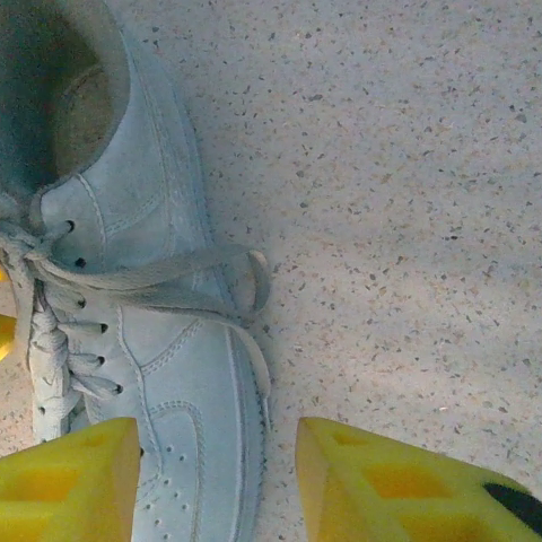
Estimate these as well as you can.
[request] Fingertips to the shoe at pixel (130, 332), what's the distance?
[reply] 3.3 in
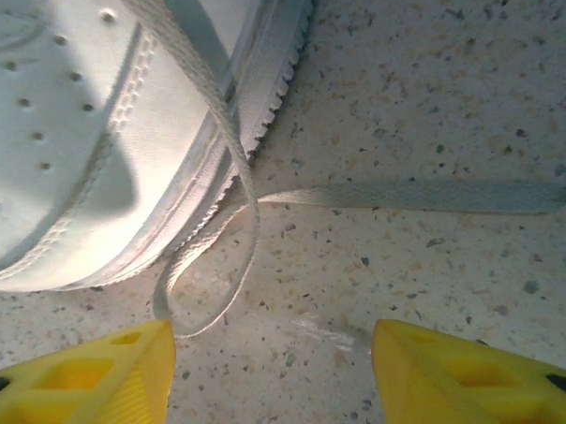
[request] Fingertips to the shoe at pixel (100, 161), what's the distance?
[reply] 2.4 in
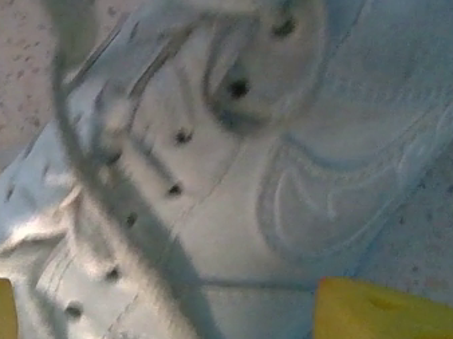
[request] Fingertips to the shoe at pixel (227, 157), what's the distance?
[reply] 1.2 in
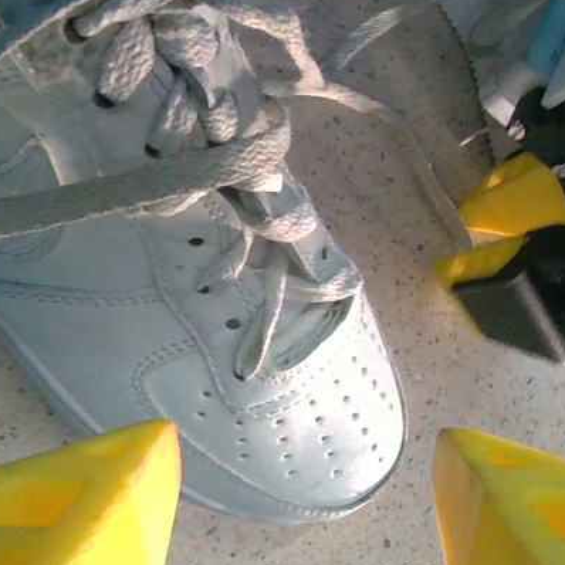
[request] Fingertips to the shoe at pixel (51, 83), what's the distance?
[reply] 3.1 in
